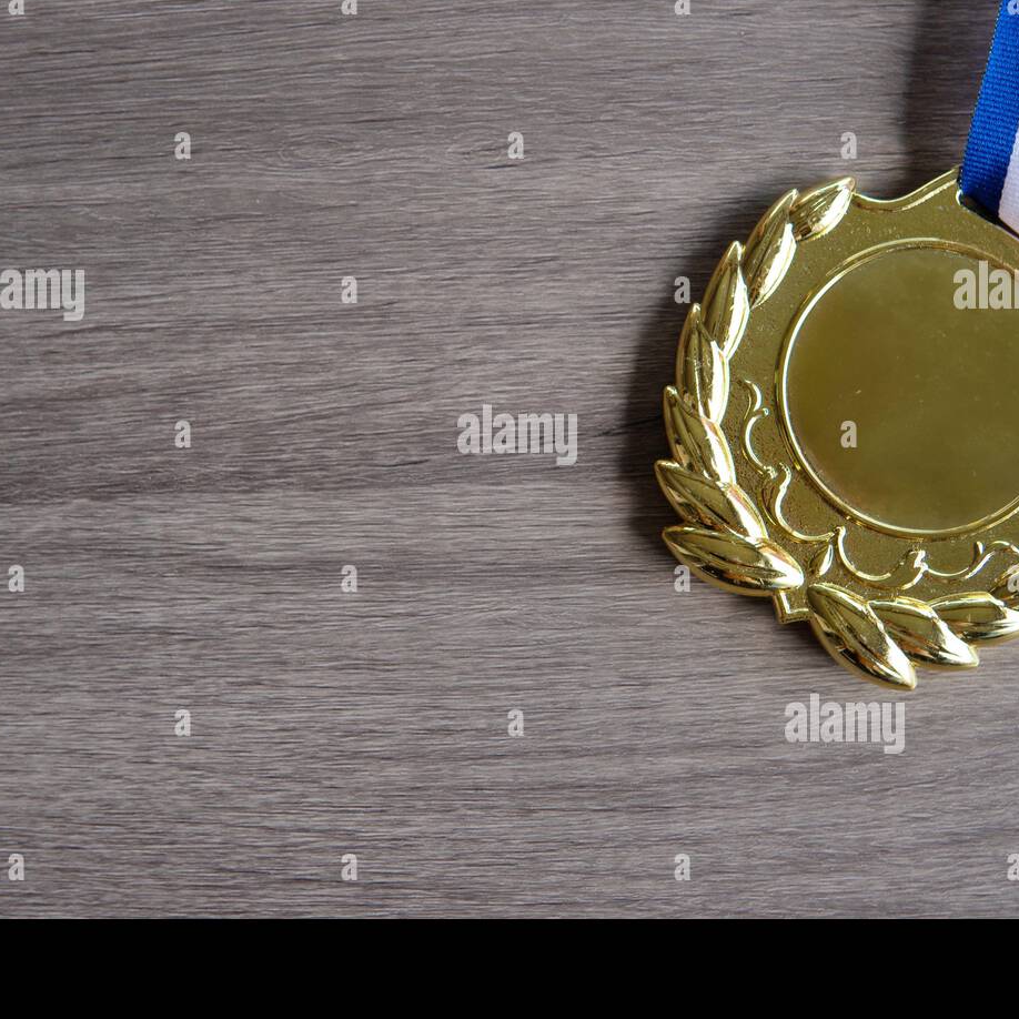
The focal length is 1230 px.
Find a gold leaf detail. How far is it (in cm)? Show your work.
Pixel: (734, 561)
Opposite edges: (663, 537), (801, 581)
Span in the image = sqrt((801 - 663)^2 + (581 - 537)^2) = 145 px
True span ≈ 2.1 cm
Distance from the camera = focal length * true span / span in the image = 1230 * 2.1 / 145 = 17.8 cm
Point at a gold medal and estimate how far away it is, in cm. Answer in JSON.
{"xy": [900, 427], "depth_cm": 17.9}
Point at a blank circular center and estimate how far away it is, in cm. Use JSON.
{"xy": [926, 392], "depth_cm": 17.8}
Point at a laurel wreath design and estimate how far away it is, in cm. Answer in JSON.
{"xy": [770, 567], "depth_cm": 17.9}
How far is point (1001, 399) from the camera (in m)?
0.179
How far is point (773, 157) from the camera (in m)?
0.184
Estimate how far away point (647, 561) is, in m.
0.187
